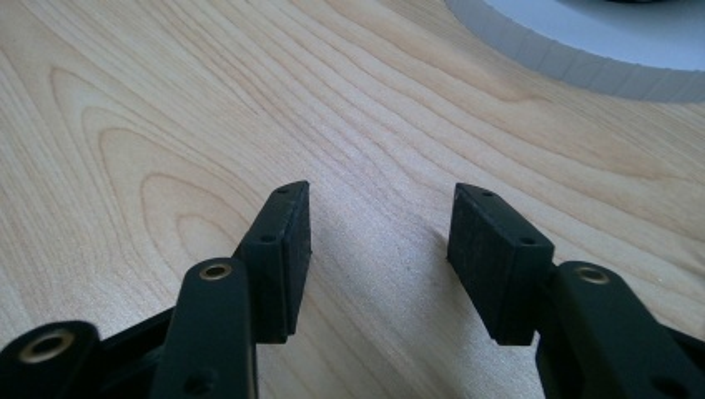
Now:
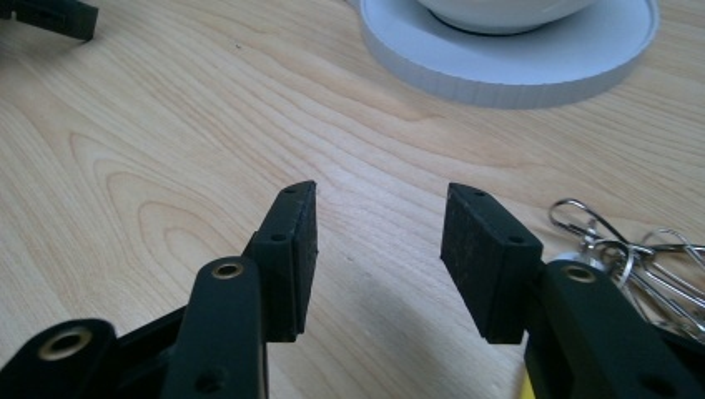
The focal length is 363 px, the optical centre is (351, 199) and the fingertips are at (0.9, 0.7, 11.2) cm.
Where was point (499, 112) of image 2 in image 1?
[621, 102]
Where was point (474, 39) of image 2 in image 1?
[598, 4]
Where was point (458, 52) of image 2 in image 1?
[578, 19]
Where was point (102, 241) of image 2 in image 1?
[88, 223]
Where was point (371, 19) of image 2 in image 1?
out of view
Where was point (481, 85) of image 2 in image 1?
[609, 63]
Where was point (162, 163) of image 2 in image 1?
[175, 122]
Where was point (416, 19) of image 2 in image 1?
out of view
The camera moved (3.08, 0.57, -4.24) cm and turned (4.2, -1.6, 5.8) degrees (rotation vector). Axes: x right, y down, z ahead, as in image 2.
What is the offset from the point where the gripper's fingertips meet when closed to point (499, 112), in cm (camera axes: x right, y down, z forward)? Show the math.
In image 1: (621, 102)
Lens distortion: small
Without the rotation = (621, 102) rotated by (-4.2, 1.6, -5.8) degrees = (622, 101)
Disparity in x = 622 - 499 = 123 px
Pixels from centre = 622 - 351 = 271 px
Depth = (focal length * move right - pixels from centre * move ahead) / disparity = (363 * 3.08 - 271 * (-4.24)) / 123 = (1118.04 - (-1149.04)) / 123 = 2267.08 / 123 = 18.4 cm
Right of the camera = (x - centre x) * depth / focal length = (499 - 351) * 18.4 / 363 = 7.5 cm
Down from the camera = (y - centre y) * depth / focal length = (112 - 199) * 18.4 / 363 = -4.4 cm
From the fingertips = (right, down, depth) - fingertips = (7.5, -4.4, 18.4) - (0.9, 0.7, 11.2) = (6.6, -5.1, 7.2) cm
If I closed now, would that point be between the fingertips? no
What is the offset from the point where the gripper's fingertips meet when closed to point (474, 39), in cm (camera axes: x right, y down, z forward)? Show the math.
In image 1: (598, 4)
Lens distortion: small
Without the rotation = (598, 4) rotated by (-4.2, 1.6, -5.8) degrees = (584, 10)
Disparity in x = 584 - 474 = 110 px
Pixels from centre = 584 - 351 = 233 px
Depth = (focal length * move right - pixels from centre * move ahead) / disparity = (363 * 3.08 - 233 * (-4.24)) / 110 = (1118.04 - (-987.92)) / 110 = 2105.96 / 110 = 19.1 cm
Right of the camera: about 6.6 cm
Down from the camera: about -8.6 cm
From the fingertips = (right, down, depth) - fingertips = (6.6, -8.6, 19.1) - (0.9, 0.7, 11.2) = (5.7, -9.3, 7.9) cm
If I closed now, would that point be between the fingertips? no
